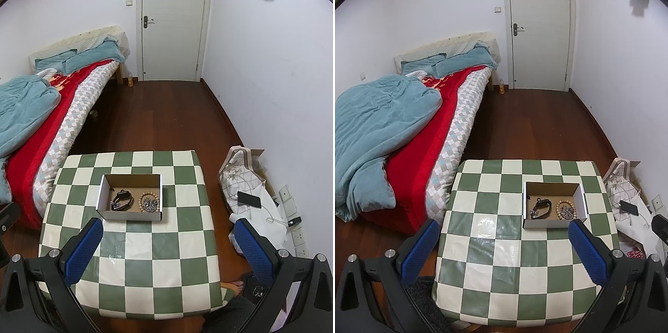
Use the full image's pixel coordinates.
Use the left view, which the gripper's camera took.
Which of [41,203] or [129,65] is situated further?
[129,65]

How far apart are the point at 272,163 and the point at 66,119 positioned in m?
1.277

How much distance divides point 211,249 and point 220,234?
519 mm

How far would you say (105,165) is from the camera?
0.575 meters

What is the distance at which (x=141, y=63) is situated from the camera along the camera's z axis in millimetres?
1911

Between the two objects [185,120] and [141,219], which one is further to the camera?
[185,120]

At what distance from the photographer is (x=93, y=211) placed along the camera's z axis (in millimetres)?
458

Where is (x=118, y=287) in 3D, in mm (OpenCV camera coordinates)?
(-132, 324, 321)

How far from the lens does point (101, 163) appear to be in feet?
1.911

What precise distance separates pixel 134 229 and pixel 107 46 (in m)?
2.084

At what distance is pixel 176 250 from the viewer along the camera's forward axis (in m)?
0.398

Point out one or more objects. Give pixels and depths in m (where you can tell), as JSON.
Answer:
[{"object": "dark strap", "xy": [123, 198], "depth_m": 0.490}, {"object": "bead bracelet", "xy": [147, 198]}]

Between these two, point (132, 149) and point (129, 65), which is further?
point (129, 65)

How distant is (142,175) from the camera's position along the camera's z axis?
0.474m

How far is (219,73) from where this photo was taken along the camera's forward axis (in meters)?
1.520

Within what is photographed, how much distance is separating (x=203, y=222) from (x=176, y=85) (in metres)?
2.094

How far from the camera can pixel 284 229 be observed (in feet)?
1.936

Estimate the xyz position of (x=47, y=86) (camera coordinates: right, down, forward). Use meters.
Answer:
(-0.962, -0.663, 0.887)
